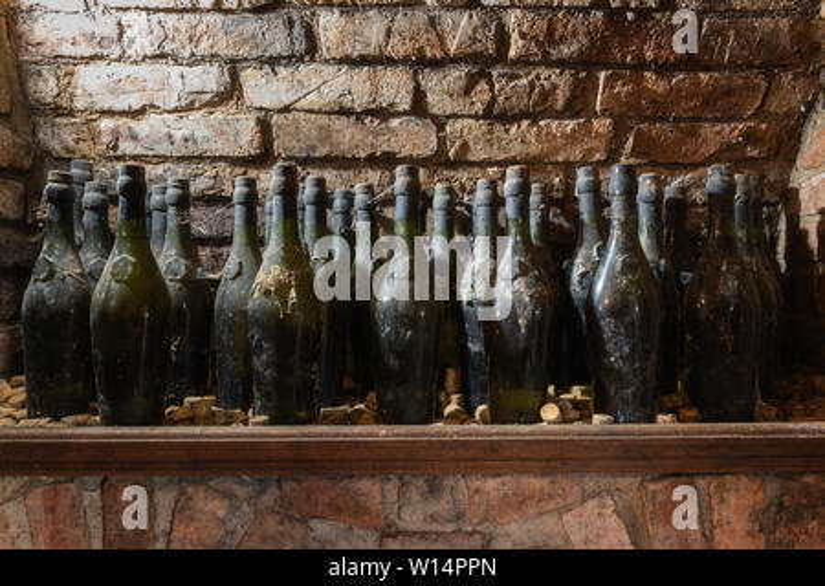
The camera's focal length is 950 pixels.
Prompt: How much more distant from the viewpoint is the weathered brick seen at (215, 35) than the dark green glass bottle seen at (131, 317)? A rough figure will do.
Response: 28 cm

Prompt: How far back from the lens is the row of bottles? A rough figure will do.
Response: 106 cm

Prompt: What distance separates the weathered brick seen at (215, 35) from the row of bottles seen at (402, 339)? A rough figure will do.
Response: 56 cm

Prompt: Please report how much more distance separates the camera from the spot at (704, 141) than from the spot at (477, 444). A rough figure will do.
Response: 38 cm

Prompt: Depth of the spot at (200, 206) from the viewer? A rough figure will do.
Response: 135 cm

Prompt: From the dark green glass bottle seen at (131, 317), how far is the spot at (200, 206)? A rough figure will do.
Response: 34 cm

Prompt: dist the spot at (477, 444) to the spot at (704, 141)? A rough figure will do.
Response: 63 cm

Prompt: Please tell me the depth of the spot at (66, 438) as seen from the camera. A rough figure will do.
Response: 97 cm

